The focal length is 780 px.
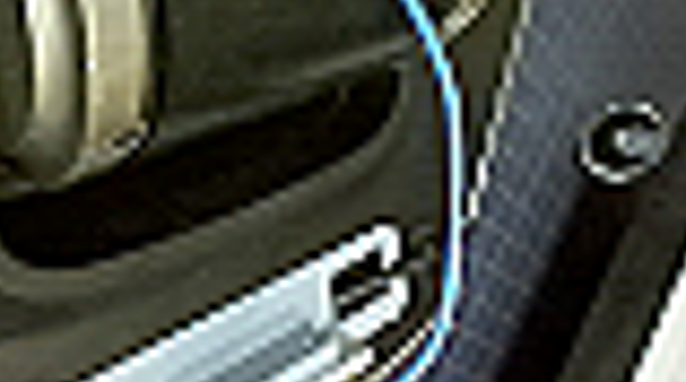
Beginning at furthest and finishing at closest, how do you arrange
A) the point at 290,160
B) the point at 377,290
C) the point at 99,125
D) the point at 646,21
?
the point at 646,21 > the point at 377,290 > the point at 290,160 > the point at 99,125

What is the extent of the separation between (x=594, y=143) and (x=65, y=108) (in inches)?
48.05

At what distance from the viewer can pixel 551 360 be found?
4.729 ft

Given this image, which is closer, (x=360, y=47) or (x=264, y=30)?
(x=264, y=30)

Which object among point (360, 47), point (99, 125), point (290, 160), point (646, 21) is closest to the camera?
point (99, 125)

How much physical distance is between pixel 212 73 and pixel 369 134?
150 millimetres

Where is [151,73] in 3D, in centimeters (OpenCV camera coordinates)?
(-4.9, -3.0, 19.6)

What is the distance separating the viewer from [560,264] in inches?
54.18

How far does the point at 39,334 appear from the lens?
10.92 inches

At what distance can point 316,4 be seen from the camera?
0.743ft

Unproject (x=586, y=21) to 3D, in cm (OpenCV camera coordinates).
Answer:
(37.6, -26.5, 123.0)

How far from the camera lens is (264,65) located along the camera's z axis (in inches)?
8.91

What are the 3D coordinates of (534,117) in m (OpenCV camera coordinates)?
(0.286, -0.113, 1.194)

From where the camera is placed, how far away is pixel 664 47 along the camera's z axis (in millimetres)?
1454

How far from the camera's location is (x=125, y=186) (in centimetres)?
31.7

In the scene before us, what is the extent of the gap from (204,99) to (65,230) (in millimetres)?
99

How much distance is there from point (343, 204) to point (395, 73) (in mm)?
69

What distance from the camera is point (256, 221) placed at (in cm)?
31.0

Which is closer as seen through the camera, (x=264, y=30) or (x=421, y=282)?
(x=264, y=30)

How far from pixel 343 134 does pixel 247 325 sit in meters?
0.096

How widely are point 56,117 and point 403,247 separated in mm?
251

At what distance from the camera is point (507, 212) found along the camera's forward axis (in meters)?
1.217
